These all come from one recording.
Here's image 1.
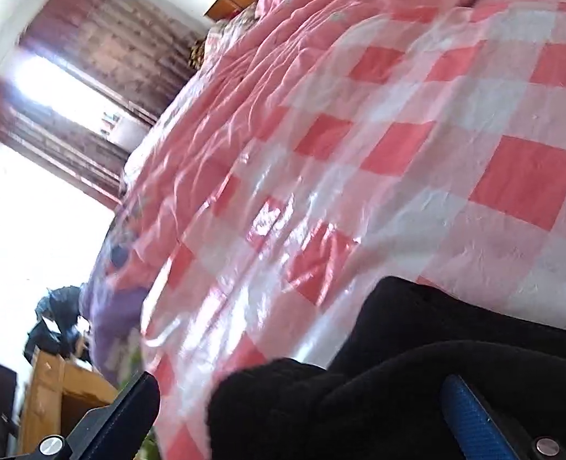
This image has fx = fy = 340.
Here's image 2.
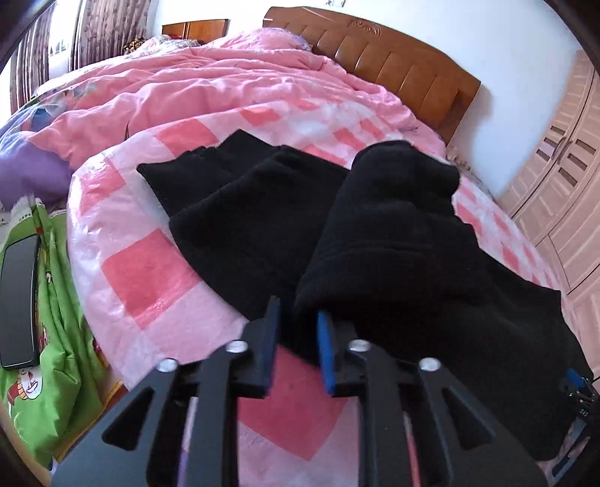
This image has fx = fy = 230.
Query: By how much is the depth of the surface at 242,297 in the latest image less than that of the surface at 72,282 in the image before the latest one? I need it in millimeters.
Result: 2974mm
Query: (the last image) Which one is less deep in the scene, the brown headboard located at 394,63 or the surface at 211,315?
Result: the surface at 211,315
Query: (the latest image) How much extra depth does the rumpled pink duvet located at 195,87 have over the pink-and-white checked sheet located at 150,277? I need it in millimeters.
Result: 204mm
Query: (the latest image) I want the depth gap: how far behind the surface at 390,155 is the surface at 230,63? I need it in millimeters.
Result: 475mm
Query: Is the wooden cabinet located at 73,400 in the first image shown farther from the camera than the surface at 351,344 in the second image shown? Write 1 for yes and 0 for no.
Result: 1
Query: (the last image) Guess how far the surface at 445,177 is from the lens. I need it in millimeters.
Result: 168mm
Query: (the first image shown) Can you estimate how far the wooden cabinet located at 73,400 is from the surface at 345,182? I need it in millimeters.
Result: 2066mm
